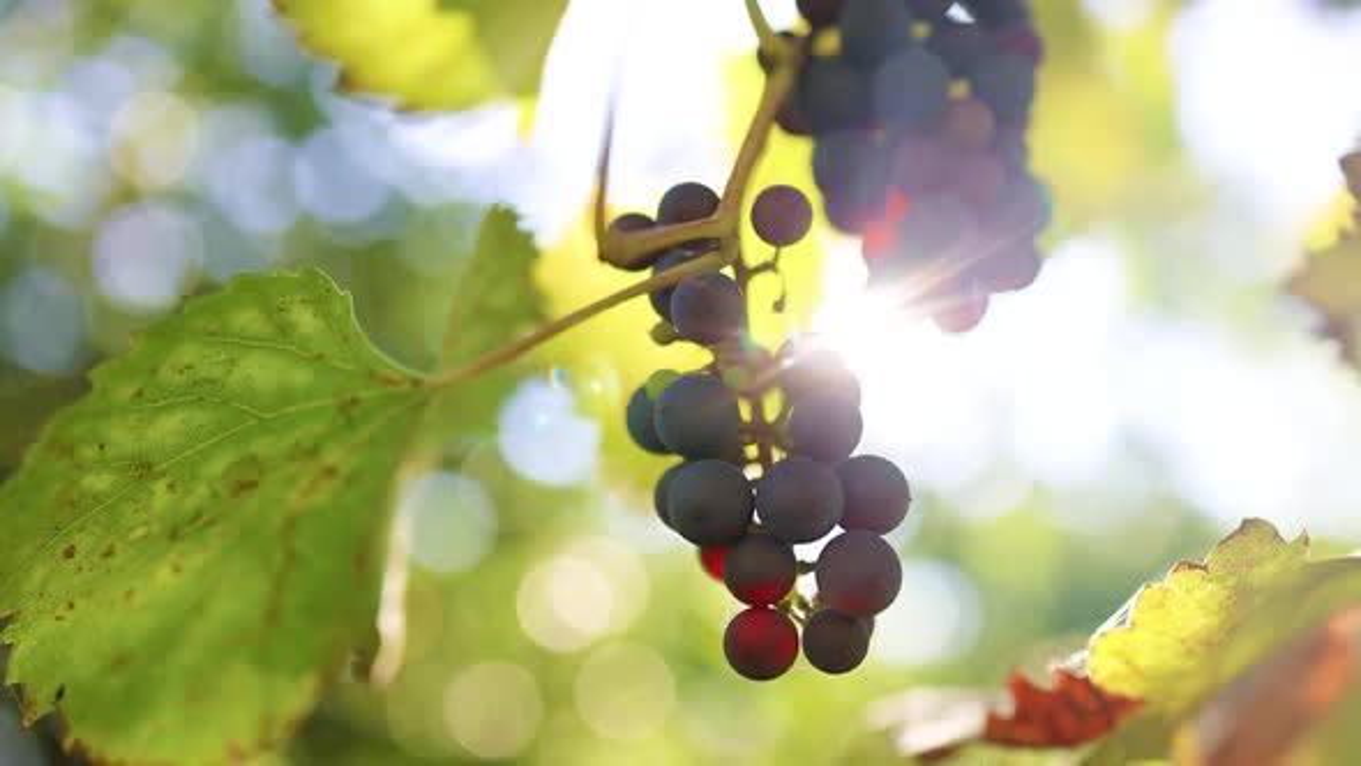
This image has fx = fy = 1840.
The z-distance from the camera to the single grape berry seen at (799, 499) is 27.8 cm.
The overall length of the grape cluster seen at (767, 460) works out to 7.9 cm.
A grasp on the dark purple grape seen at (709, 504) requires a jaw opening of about 1.4 cm.
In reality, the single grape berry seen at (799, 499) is 1.3 cm wide.
